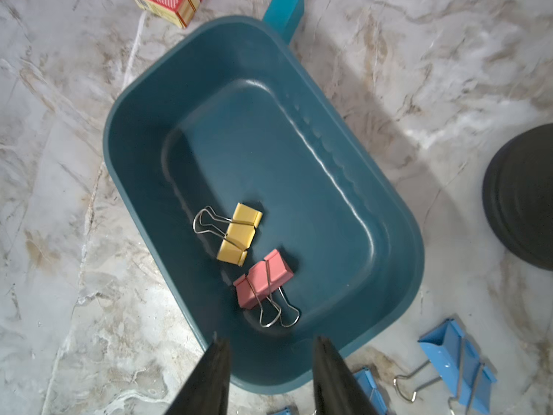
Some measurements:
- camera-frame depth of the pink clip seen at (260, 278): 22 cm.
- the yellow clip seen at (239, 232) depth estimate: 23 cm.
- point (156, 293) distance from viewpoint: 25 cm.
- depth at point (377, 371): 22 cm.
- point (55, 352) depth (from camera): 26 cm.
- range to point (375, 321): 16 cm.
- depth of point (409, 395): 21 cm.
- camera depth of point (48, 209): 28 cm.
